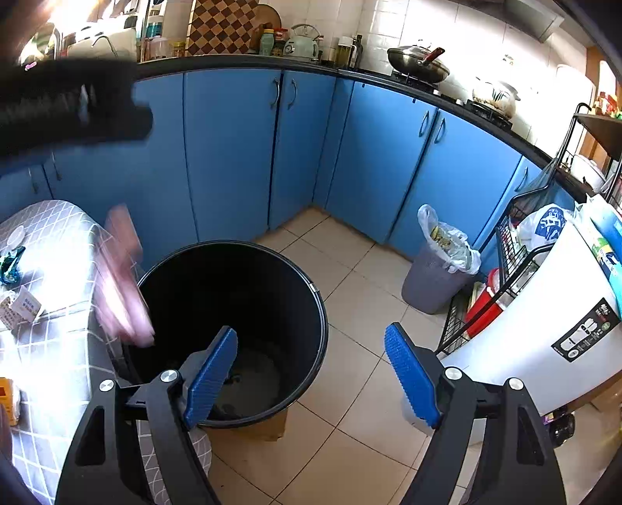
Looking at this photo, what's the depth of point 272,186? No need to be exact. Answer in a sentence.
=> Seen from the camera, point 272,186 lies at a depth of 92 cm.
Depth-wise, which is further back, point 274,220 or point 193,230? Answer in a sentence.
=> In this photo, of point 274,220 and point 193,230, the more distant one is point 274,220.
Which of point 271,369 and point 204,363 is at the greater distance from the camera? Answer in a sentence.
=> For point 271,369 versus point 204,363, the deeper object is point 271,369.
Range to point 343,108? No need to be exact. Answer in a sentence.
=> The distance from the camera to point 343,108 comes out to 89 cm.
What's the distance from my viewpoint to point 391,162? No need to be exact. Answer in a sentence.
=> In this image, the depth of point 391,162 is roughly 91 cm.
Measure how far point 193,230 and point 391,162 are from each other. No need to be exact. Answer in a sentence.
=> A string stretched from point 193,230 to point 391,162 would measure 82 cm.
